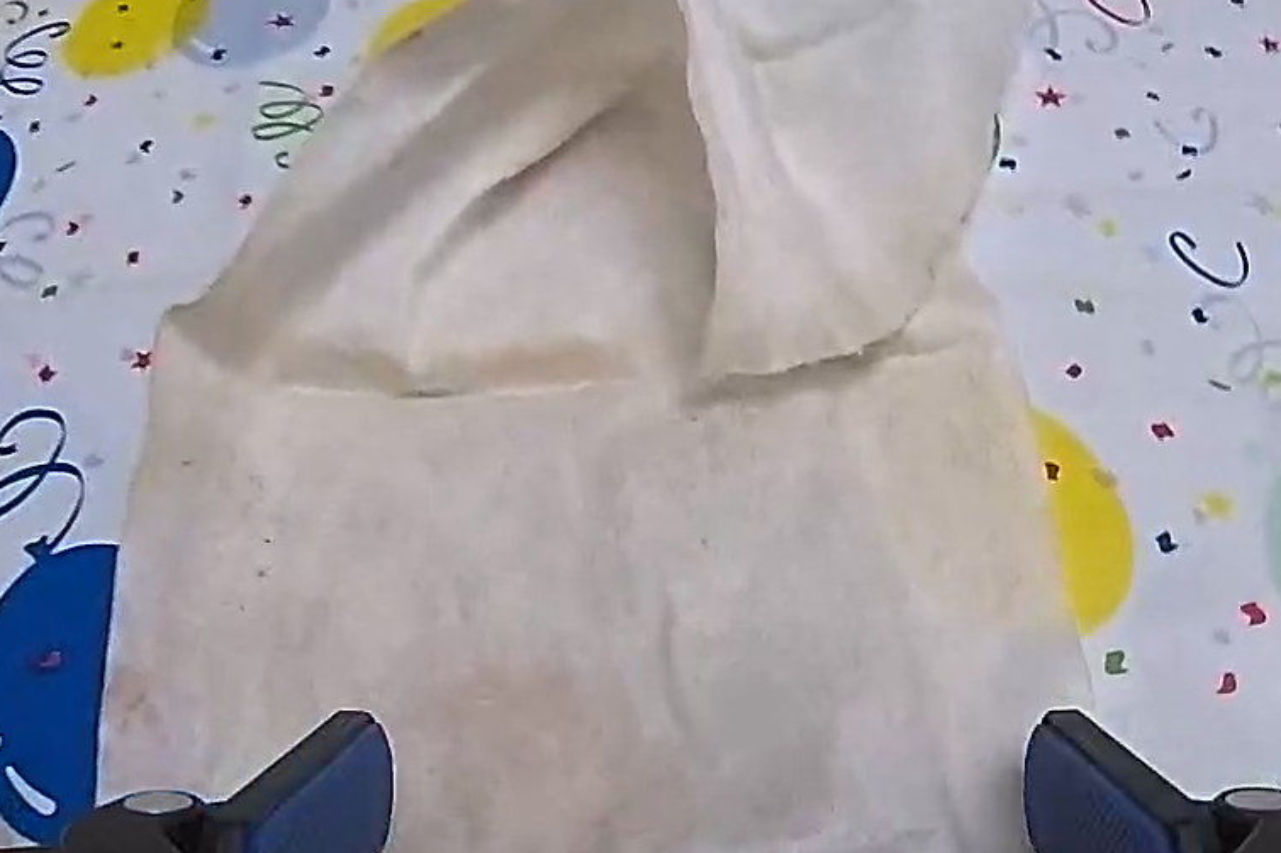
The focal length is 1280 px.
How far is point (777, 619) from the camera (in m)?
0.178
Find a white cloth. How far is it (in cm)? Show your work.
Location: (596, 428)
Edge pixels: (127, 515), (1041, 483)
Size in pixels = sqrt((1041 - 127)**2 + (515 - 483)**2) = 915 px
True size ~ 14.4 cm
Depth = focal length * true size / size in pixels = 1280 * 14.4 / 915 = 20.1 cm
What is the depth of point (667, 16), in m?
0.184
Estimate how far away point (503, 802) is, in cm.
15.9
